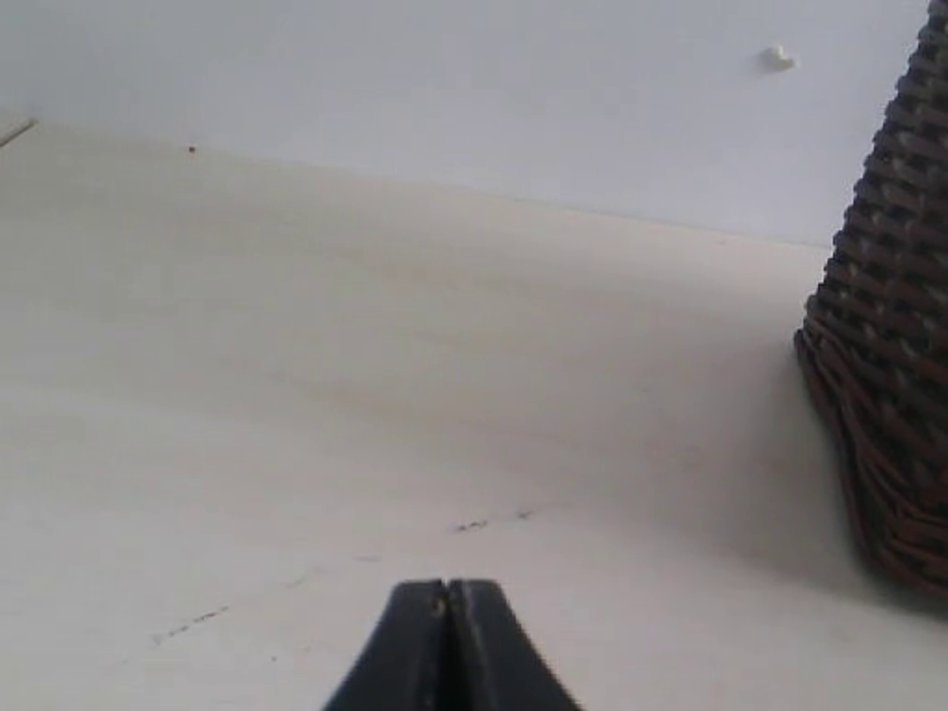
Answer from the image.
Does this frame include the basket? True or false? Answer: True
